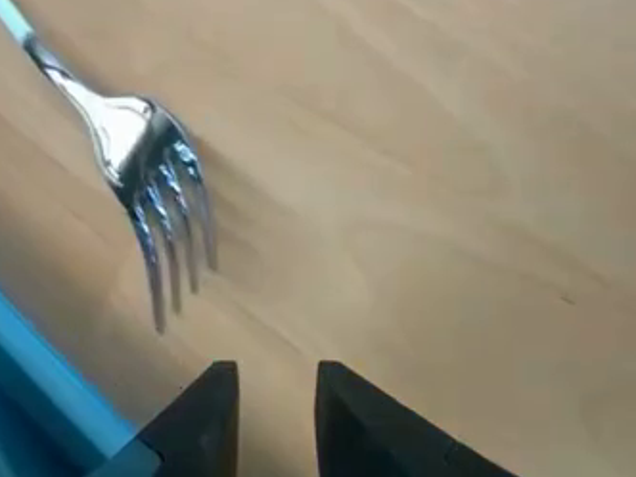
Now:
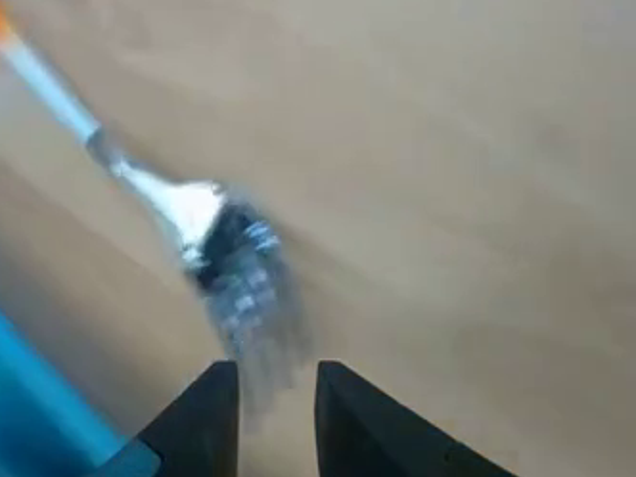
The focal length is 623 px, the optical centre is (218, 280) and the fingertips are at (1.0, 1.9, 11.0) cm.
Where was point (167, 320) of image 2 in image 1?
[85, 218]
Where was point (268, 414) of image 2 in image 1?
[173, 316]
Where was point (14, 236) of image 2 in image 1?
out of view
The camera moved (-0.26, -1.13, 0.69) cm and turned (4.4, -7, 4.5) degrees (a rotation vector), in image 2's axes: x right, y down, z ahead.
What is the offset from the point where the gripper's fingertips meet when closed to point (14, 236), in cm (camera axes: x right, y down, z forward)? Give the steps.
Same point in image 1: out of view, so can't triangulate
Estimated depth ≈ 20.5 cm
Right of the camera = (x - centre x) * depth / focal length = (14 - 218) * 20.5 / 623 = -6.7 cm
Down from the camera = (y - centre y) * depth / focal length = (236 - 280) * 20.5 / 623 = -1.4 cm
Offset = (right, down, depth) - fingertips = (-6.7, -1.4, 20.5) - (1.0, 1.9, 11.0) = (-7.7, -3.3, 9.5) cm
If I closed now, would that point be between the fingertips? no
